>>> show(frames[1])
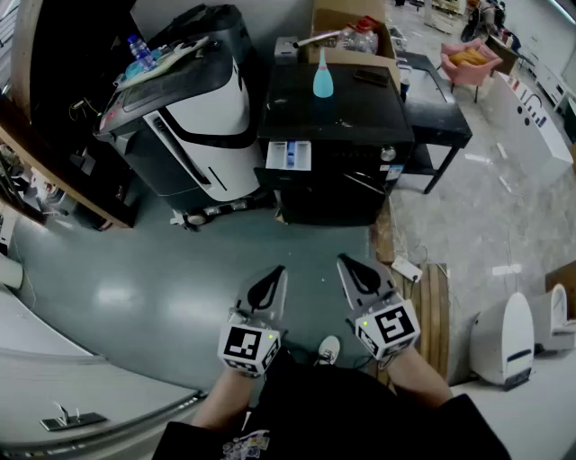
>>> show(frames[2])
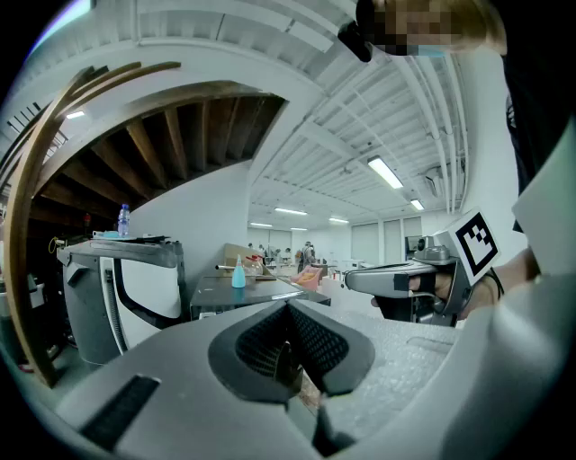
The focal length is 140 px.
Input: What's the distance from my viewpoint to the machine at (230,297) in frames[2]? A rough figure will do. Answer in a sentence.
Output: The distance from the camera to the machine at (230,297) in frames[2] is 0.6 metres.
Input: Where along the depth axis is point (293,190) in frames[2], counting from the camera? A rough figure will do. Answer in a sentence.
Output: Point (293,190) in frames[2] sits 3.5 metres from the camera.
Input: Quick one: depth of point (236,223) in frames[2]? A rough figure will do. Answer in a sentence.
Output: Point (236,223) in frames[2] sits 2.0 metres from the camera.
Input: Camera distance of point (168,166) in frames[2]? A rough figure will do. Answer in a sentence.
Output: From the look of it, point (168,166) in frames[2] is 1.2 metres from the camera.
